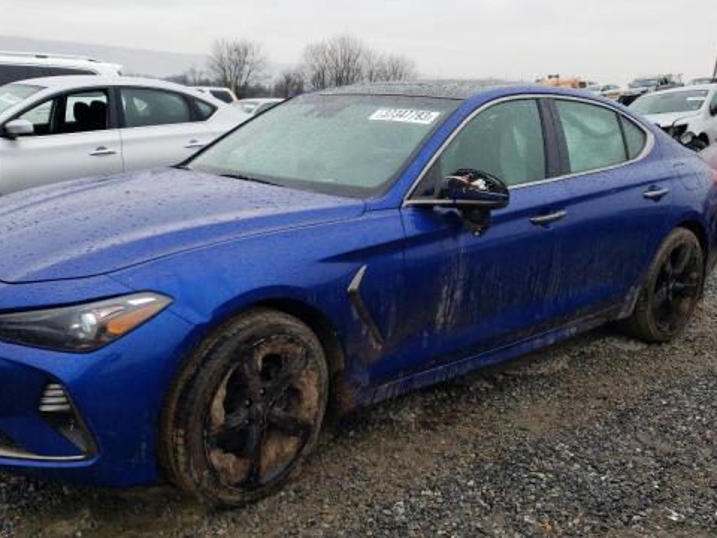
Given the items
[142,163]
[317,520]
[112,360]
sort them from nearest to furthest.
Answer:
[112,360]
[317,520]
[142,163]

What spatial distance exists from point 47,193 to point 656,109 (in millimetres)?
13515

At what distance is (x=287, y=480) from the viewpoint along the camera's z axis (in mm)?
2865

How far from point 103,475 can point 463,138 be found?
2083mm

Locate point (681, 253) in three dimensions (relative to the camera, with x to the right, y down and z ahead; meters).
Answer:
(1.99, -0.09, 4.76)

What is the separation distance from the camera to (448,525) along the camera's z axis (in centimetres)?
273

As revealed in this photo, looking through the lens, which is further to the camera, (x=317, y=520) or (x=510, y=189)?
(x=510, y=189)

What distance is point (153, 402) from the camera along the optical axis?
2.36 metres

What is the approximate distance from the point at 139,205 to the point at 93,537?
4.19 ft

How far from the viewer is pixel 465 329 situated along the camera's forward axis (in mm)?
3384

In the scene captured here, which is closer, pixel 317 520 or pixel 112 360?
pixel 112 360

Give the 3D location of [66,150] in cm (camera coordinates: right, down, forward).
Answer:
(-257, -105, 652)

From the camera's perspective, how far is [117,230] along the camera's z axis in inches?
105

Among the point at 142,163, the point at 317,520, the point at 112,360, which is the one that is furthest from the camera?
the point at 142,163

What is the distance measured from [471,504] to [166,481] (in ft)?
3.81

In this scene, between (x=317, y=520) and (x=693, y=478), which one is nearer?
(x=317, y=520)

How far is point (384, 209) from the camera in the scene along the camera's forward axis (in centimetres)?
305

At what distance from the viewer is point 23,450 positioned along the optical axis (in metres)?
2.35

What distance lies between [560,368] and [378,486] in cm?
179

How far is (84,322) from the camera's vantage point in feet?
7.48

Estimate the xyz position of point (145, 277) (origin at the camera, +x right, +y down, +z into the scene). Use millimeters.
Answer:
(-687, 26, 2392)

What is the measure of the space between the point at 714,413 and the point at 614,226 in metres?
1.07

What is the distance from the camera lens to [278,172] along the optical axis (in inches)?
137
